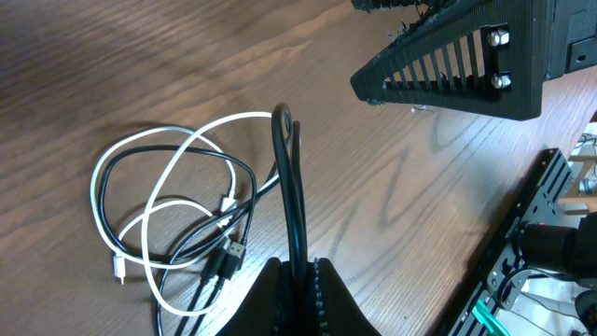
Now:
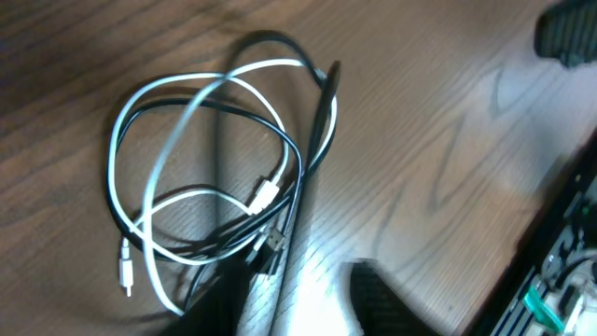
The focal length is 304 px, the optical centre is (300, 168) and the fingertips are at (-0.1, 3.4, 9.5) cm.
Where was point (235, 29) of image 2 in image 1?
[218, 84]
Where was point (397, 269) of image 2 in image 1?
[352, 277]
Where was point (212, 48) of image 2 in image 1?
[200, 96]
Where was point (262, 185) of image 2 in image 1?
[225, 198]
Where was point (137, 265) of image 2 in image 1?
[127, 262]
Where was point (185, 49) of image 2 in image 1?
[179, 98]
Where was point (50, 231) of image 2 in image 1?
[68, 229]
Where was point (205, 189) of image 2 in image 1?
[181, 199]
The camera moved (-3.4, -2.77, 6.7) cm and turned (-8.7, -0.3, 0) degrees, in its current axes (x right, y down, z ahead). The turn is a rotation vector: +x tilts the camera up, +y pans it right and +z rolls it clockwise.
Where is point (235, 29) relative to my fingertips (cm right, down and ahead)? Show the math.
Same point in image 1: (218, 84)
Lens distortion: small
With the camera's turn undone = (218, 84) rotated by (8.7, 0.3, 0) degrees = (215, 32)
Parallax in x = 215 - 235 = -20 px
Pixels from centre = 215 - 300 = -85 px
Depth = (focal length · move right - pixels from centre · move ahead) / parallax = (304 · (-3.4) - (-85) · 6.7) / (-20) = (-1033.6 - (-569.5)) / (-20) = -464.1 / (-20) = 23.2 cm
Right of the camera = (x - centre x) · depth / focal length = (235 - 300) · 23.2 / 304 = -5.0 cm
Down from the camera = (y - centre y) · depth / focal length = (29 - 168) · 23.2 / 304 = -10.6 cm
From the fingertips = (right, down, depth) - fingertips = (-5.0, -10.6, 23.2) - (-0.1, 3.4, 9.5) = (-4.9, -14.0, 13.7) cm
Is that point where the fingertips would close? no
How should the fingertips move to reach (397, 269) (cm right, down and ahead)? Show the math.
Same point in image 1: (352, 277)
Lens distortion: small
With the camera's turn undone = (352, 277) rotated by (8.7, 0.3, 0) degrees = (351, 227)
Parallax in x = 351 - 397 = -46 px
Pixels from centre = 351 - 300 = 51 px
Depth = (focal length · move right - pixels from centre · move ahead) / parallax = (304 · (-3.4) - 51 · 6.7) / (-46) = (-1033.6 - 341.7) / (-46) = -1375.3 / (-46) = 29.9 cm
Right of the camera = (x - centre x) · depth / focal length = (397 - 300) · 29.9 / 304 = 9.5 cm
Down from the camera = (y - centre y) · depth / focal length = (269 - 168) · 29.9 / 304 = 9.9 cm
From the fingertips = (right, down, depth) - fingertips = (9.5, 9.9, 29.9) - (-0.1, 3.4, 9.5) = (9.6, 6.5, 20.4) cm
Is that point where the fingertips would close? no
